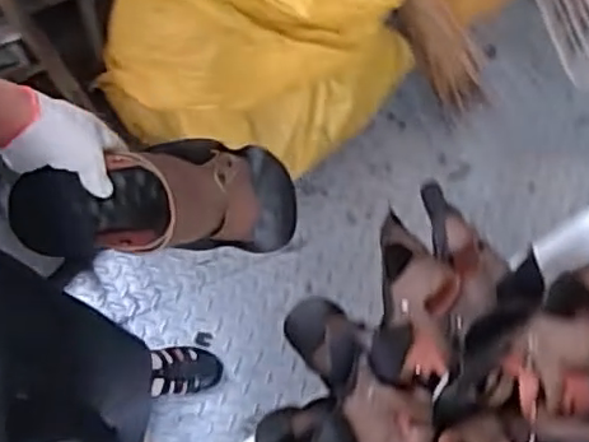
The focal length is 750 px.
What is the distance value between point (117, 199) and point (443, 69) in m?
1.006

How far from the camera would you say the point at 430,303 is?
925mm

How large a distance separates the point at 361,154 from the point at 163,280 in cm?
48.6

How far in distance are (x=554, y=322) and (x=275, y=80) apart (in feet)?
1.812

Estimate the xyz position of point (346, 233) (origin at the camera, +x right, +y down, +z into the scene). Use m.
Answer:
(0.099, 0.025, 1.430)

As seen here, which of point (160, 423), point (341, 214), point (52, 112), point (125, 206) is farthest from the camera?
point (341, 214)

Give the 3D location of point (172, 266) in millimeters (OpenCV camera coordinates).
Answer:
(-233, 87, 1415)

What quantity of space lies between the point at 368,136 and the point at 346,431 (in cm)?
82.6

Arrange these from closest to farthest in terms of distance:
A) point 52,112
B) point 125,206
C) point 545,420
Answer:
point 52,112, point 125,206, point 545,420

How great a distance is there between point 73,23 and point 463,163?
0.858 metres

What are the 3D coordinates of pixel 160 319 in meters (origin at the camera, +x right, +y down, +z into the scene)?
(-0.248, 0.182, 1.376)

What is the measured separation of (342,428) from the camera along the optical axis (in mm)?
879

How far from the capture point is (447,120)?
5.110 feet

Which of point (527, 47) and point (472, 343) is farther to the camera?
point (527, 47)

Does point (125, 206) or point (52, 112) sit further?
point (125, 206)

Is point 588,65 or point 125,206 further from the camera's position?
point 588,65

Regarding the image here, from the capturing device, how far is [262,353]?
1360 millimetres

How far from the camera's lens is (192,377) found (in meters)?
1.300

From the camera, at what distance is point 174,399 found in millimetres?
1308

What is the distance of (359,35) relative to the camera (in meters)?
1.285

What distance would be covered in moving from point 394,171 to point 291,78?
1.407 ft

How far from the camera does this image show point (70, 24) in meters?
1.563

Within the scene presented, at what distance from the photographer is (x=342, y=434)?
878 millimetres
